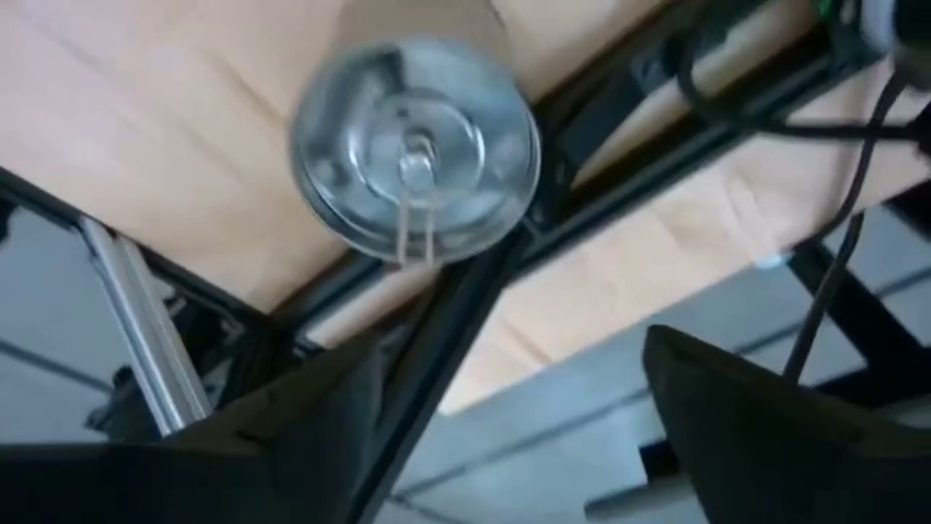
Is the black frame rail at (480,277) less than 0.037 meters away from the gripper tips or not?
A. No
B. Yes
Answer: A.
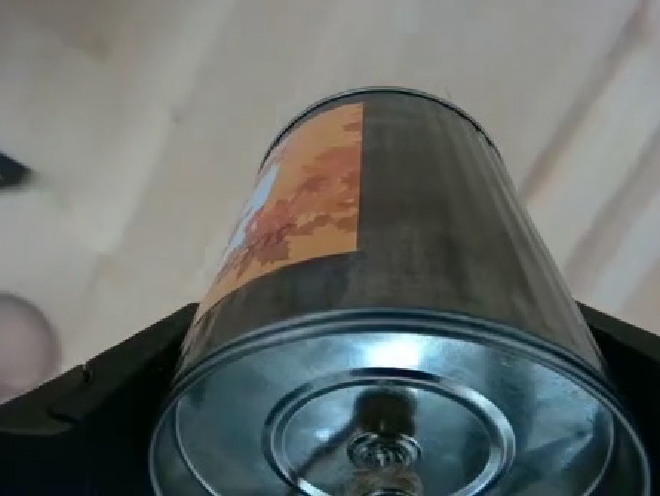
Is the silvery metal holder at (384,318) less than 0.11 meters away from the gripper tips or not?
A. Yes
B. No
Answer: A.
